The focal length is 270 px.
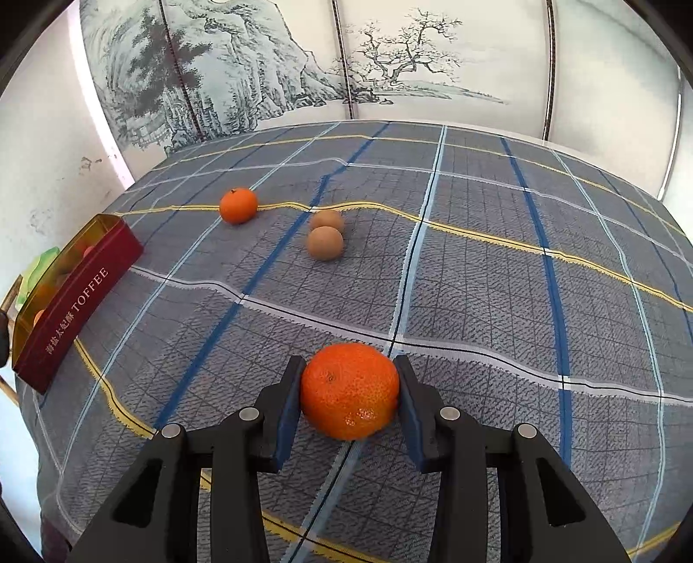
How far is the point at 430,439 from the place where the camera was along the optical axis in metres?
0.068

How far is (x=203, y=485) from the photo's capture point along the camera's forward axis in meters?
0.086

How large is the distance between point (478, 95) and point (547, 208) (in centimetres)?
44.2

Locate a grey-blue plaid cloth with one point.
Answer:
(498,268)

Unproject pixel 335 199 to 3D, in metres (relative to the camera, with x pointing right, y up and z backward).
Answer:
(-0.010, 0.078, -0.247)

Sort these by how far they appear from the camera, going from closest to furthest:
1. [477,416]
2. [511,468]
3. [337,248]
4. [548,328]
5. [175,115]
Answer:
[511,468] < [477,416] < [548,328] < [337,248] < [175,115]

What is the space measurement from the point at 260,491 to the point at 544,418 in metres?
0.143

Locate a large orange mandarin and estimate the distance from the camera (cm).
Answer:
(350, 392), 8.9 cm

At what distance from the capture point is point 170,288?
7.74 inches

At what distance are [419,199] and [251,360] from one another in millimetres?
192

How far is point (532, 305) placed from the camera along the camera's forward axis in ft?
0.458

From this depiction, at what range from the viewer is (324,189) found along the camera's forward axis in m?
0.263

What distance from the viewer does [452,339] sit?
134 millimetres

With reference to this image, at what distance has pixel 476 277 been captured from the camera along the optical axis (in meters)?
0.162

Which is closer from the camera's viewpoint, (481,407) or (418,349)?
(481,407)

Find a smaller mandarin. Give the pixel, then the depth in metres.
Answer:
(238, 205), 0.230 metres

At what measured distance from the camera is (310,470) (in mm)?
98

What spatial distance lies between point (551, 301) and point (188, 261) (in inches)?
11.56

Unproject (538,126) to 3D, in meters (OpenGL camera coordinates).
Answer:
(0.456, 0.378, -0.438)

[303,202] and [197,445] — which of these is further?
[303,202]
